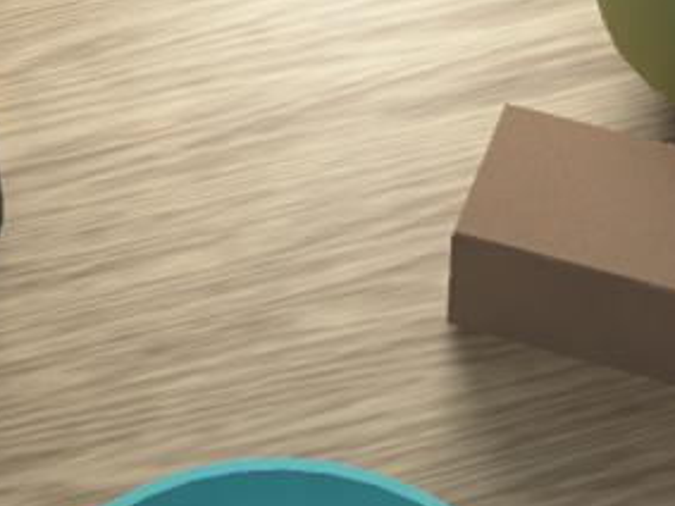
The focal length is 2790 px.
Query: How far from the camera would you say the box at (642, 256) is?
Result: Close to 24.4 inches.
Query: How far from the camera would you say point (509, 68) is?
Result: Close to 27.5 inches.
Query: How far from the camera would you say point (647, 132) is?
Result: Close to 27.0 inches.
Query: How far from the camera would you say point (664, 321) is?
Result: Close to 24.5 inches.
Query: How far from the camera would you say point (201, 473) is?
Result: Close to 23.1 inches.
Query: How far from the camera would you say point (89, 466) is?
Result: Close to 24.7 inches.
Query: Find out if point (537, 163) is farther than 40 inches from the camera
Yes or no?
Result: no
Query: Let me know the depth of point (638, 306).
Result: I'd say 24.5 inches.
